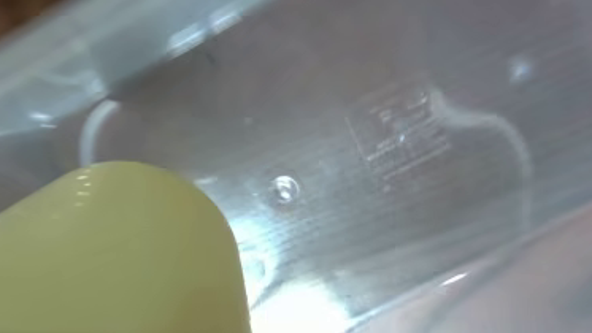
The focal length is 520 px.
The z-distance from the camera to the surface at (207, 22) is 22.1 centimetres.
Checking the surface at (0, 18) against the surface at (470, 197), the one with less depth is the surface at (0, 18).
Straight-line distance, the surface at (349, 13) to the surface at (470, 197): 10.3 centimetres.
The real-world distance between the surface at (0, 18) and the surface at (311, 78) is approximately 13.5 centimetres.
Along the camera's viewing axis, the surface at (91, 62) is 21.8 centimetres out.
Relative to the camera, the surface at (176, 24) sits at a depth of 22.0 centimetres.
